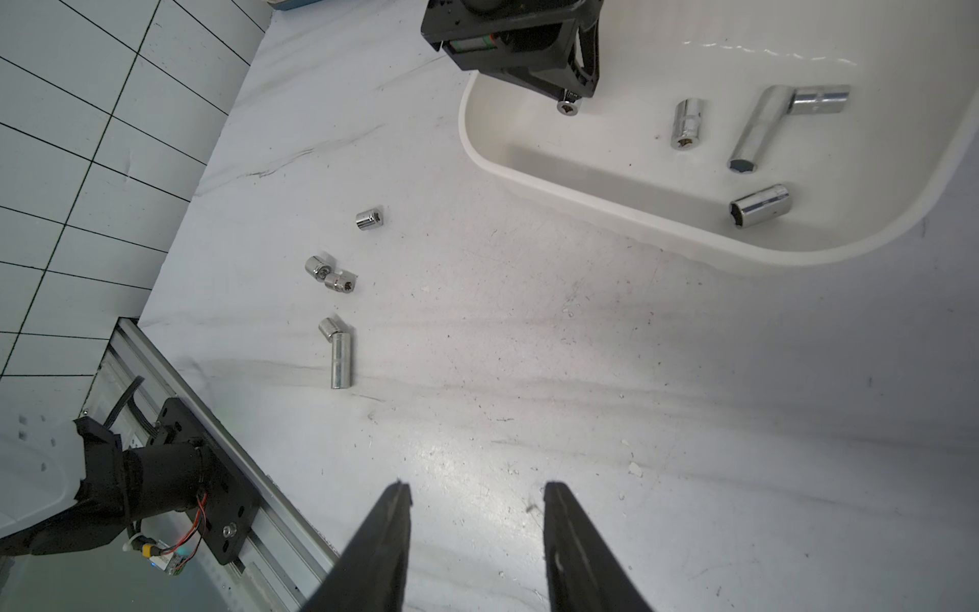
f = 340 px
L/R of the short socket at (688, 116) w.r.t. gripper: Right
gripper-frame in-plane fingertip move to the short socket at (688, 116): 14.1 centimetres right, then 9.2 centimetres up
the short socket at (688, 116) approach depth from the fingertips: 20.0 centimetres
